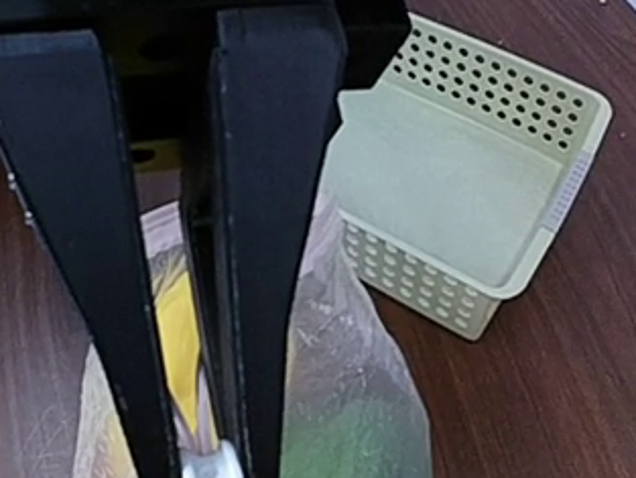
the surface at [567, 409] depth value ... 17.8 inches
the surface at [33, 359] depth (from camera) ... 18.8 inches
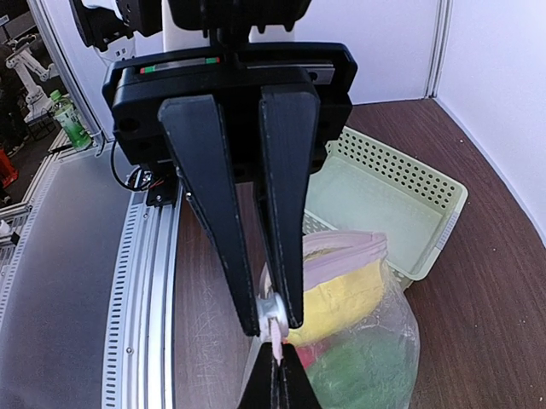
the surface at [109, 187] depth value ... 24.7 inches
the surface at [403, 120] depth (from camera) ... 26.4 inches
